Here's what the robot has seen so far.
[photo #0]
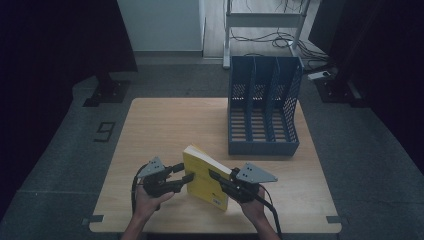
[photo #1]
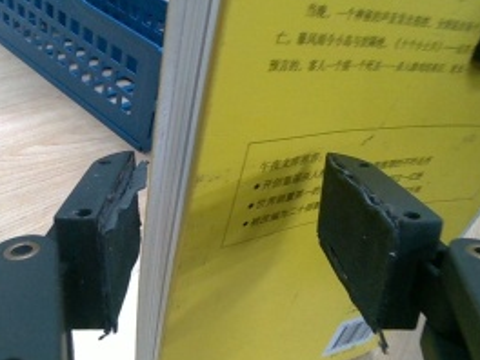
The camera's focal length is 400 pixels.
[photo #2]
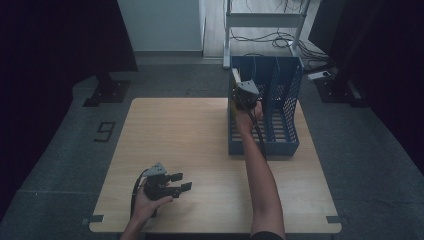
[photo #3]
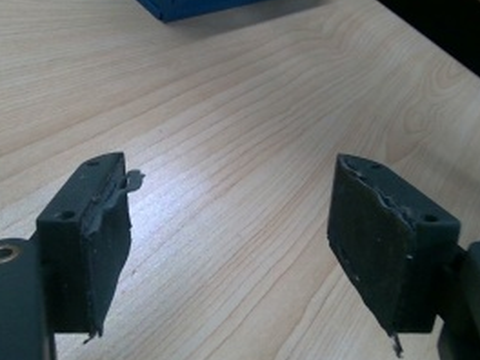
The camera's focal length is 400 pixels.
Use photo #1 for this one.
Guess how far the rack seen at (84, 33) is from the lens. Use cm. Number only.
31.2

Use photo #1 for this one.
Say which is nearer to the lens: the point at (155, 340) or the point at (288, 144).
point at (288, 144)

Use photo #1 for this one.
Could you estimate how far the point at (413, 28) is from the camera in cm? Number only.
10.4

